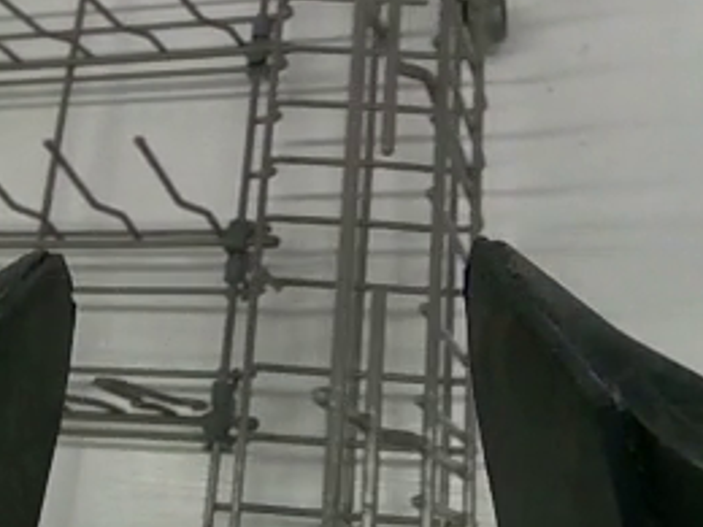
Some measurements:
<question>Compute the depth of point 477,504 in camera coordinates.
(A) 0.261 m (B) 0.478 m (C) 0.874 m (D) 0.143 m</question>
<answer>B</answer>
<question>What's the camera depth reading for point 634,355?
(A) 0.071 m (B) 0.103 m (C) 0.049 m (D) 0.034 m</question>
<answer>B</answer>
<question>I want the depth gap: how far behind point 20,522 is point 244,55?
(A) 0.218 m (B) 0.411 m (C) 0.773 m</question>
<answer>B</answer>
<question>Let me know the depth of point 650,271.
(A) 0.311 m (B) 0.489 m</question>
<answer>B</answer>
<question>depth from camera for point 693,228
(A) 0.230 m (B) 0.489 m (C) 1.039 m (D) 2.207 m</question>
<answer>B</answer>
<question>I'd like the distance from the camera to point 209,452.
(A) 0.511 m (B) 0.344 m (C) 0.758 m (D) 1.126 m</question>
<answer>A</answer>
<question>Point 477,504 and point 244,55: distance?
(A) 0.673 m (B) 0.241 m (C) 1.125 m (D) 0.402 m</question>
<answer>B</answer>
